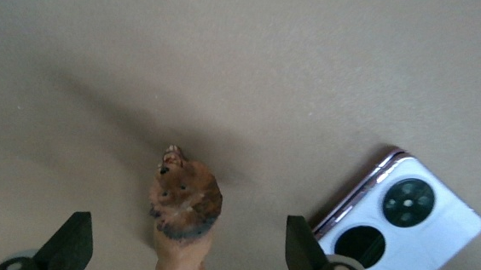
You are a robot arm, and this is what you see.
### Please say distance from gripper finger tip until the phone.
approx. 12.6 centimeters

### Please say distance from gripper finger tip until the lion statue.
approx. 1.5 centimeters

